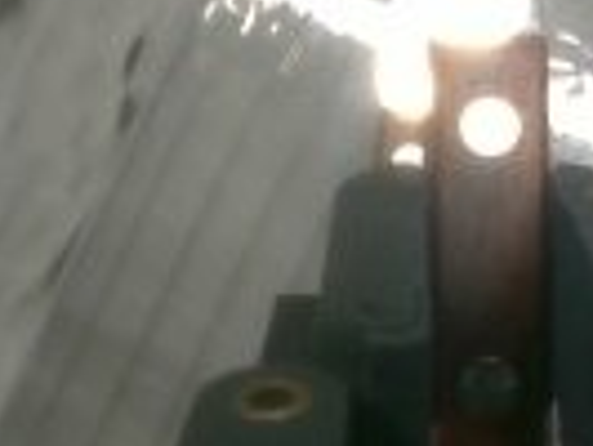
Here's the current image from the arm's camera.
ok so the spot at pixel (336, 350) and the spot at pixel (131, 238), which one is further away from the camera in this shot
It would be the spot at pixel (131, 238).
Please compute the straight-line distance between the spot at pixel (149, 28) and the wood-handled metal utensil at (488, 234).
I'd say 0.105 metres.
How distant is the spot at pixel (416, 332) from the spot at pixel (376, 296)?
About 0.005 metres.
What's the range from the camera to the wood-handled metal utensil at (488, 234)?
Approximately 0.082 metres.
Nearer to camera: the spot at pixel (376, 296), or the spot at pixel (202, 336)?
The spot at pixel (376, 296) is in front.
